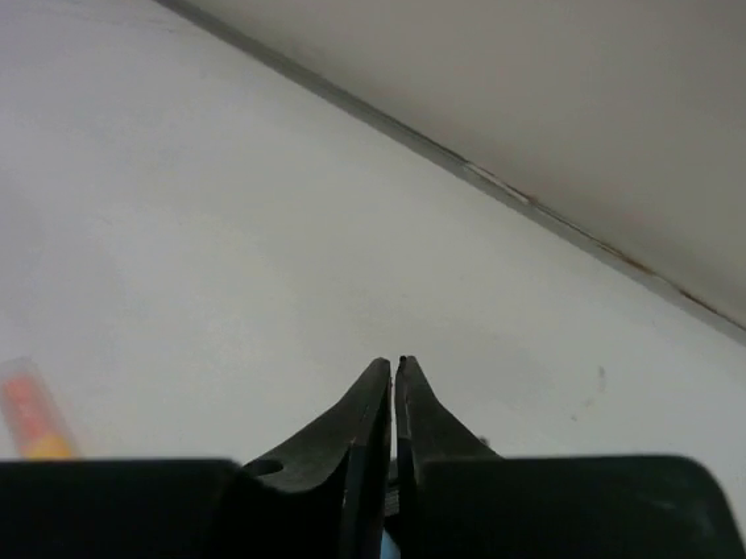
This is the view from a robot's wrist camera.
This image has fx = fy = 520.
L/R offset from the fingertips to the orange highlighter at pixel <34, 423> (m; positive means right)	-0.259
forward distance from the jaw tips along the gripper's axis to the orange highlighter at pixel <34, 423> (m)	0.086
